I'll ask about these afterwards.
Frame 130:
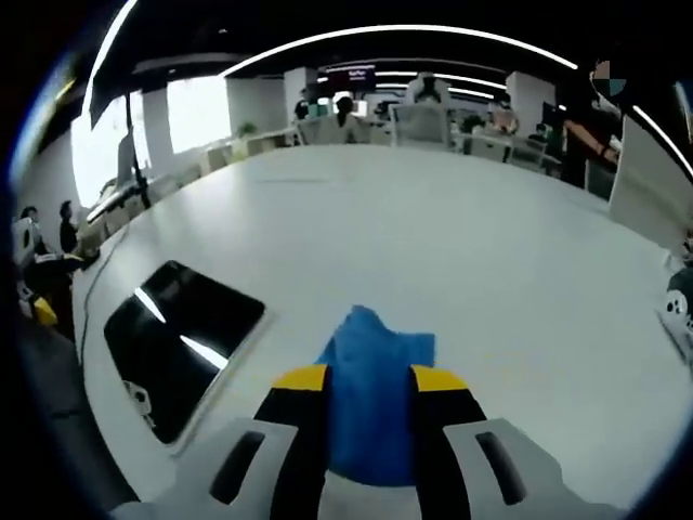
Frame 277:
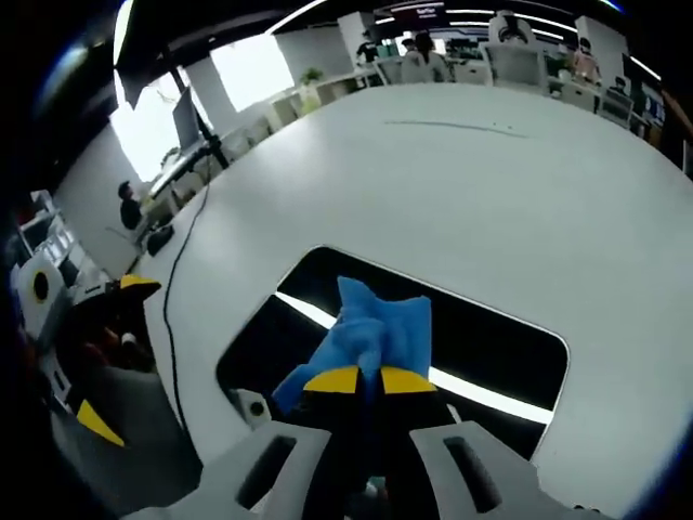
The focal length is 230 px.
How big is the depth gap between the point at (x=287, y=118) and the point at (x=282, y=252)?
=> 335.1 centimetres.
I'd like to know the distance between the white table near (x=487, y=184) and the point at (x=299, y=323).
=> 23.3 centimetres.
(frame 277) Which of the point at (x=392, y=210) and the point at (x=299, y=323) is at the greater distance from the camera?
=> The point at (x=392, y=210).
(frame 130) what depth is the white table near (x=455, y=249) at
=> 25.5 centimetres.
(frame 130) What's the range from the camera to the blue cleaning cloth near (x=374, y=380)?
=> 11.1 centimetres.
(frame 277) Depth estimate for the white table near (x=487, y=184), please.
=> 21.2 centimetres.
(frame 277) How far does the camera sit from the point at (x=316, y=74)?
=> 295.1 centimetres.
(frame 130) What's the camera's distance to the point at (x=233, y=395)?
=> 12.2 centimetres.
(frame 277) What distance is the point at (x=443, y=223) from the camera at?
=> 19.3 centimetres.
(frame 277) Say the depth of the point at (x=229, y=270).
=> 23.8 centimetres.
